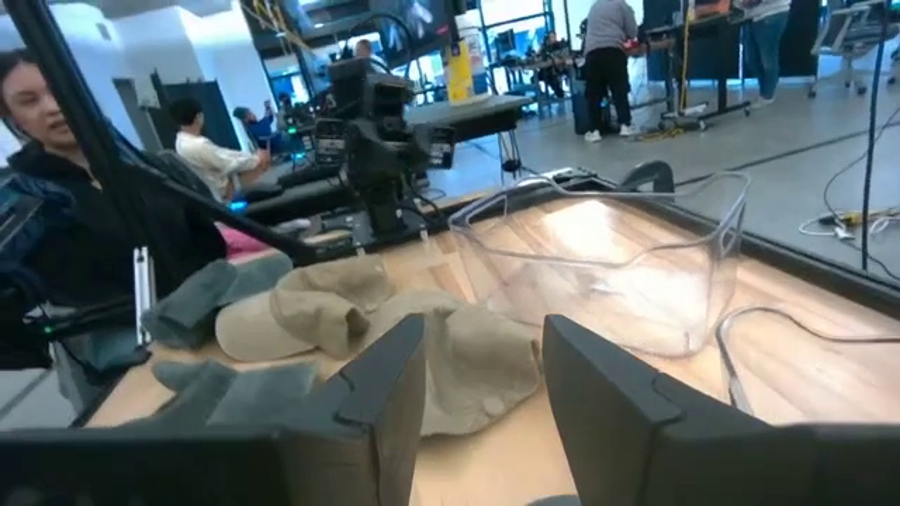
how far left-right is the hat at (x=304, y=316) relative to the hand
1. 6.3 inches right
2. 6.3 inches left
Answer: 2. 6.3 inches left
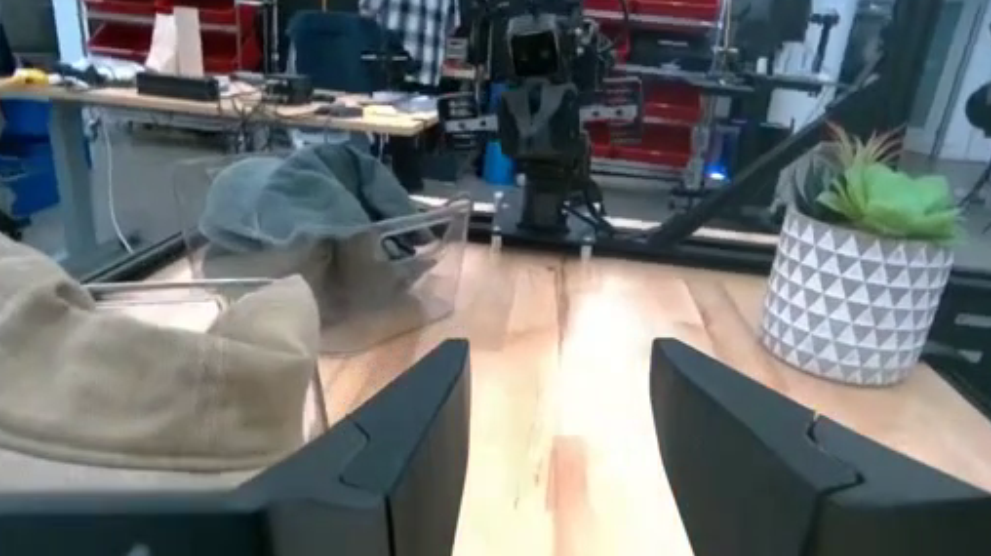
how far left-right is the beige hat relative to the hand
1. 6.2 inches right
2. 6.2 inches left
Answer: 2. 6.2 inches left
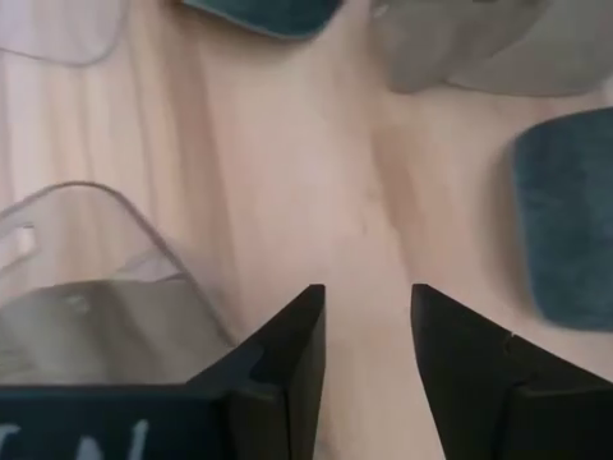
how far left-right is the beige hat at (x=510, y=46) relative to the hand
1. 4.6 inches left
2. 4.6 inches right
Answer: 2. 4.6 inches right
